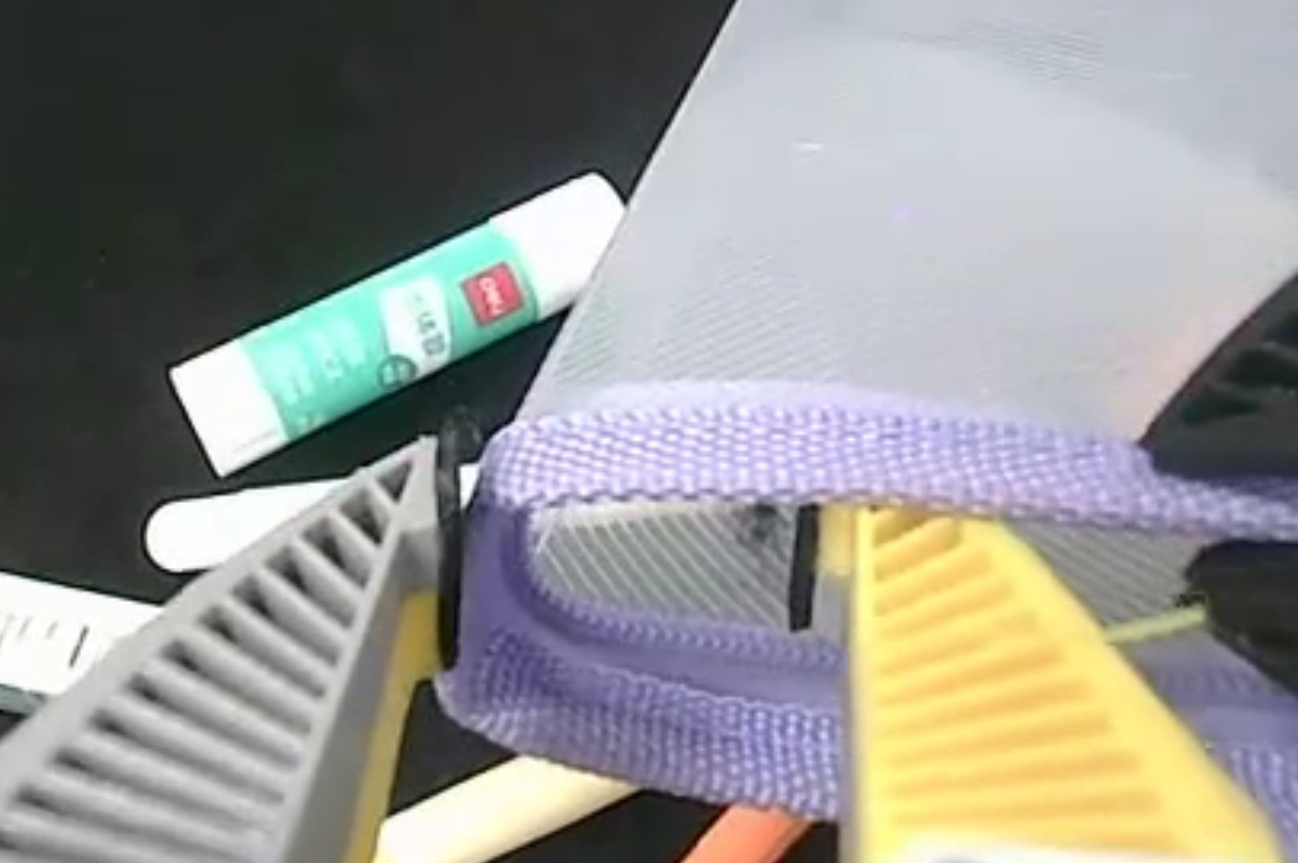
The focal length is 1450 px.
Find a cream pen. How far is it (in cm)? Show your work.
Location: (503, 810)
Opposite edges: (471, 781), (506, 856)
Size in the image = √((506 − 471)² + (856 − 781)²) = 83 px
Real size ≈ 1.2 cm
Depth = focal length × real size ÷ size in the image = 1450 × 1.2 ÷ 83 = 21.0 cm
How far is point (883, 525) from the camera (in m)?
0.115
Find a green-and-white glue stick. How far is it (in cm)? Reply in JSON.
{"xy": [398, 327], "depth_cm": 26.2}
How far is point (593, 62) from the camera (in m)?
0.319
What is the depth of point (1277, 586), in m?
0.112
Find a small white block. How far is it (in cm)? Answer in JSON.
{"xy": [20, 634], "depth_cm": 22.9}
